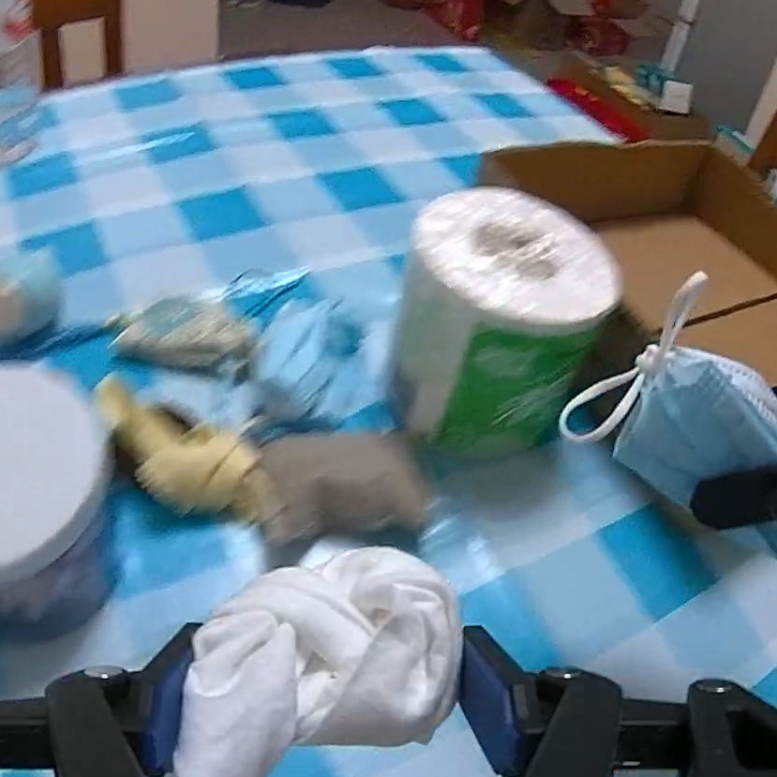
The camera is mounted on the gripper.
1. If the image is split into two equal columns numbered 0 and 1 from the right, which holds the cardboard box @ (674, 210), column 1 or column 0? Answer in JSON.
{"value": "column 0"}
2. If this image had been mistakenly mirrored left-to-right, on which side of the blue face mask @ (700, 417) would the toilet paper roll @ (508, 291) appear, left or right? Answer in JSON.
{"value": "right"}
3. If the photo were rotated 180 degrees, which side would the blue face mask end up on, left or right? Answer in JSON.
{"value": "left"}
